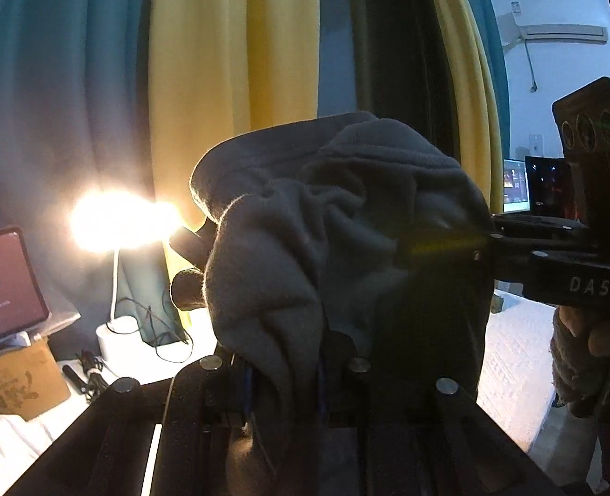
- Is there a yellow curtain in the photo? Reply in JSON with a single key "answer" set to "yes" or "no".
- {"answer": "yes"}
- Say which is more distant from the camera: the lamp at x=121, y=222 or the spot at x=469, y=221.
- The lamp at x=121, y=222.
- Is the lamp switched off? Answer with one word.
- No
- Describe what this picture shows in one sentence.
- A bunched piece of dark grey fabric is held up by black grippers in a room with yellow and teal curtains and a bright lamp on the left.
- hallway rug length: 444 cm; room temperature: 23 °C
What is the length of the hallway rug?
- The hallway rug is 444 cm long.
